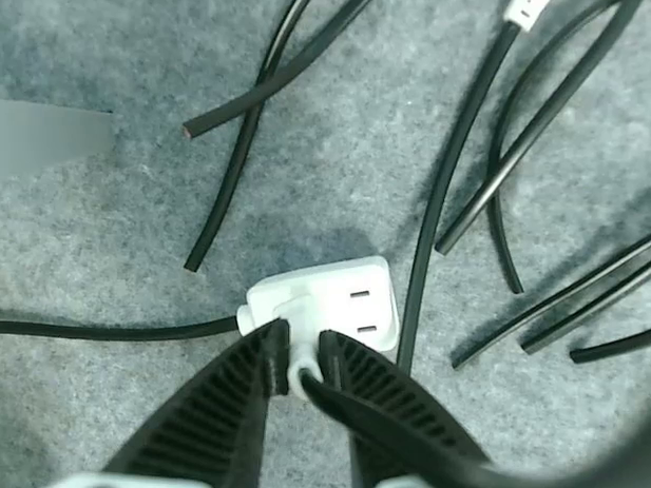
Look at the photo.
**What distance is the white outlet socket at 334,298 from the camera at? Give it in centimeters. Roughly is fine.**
about 16 centimeters

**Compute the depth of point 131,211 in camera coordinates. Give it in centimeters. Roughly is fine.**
about 19 centimeters

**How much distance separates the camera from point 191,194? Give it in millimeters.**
about 184 millimeters

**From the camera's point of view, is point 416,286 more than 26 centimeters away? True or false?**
false

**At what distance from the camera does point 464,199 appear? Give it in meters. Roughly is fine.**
about 0.17 meters

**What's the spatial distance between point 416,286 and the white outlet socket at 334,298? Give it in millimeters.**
about 29 millimeters

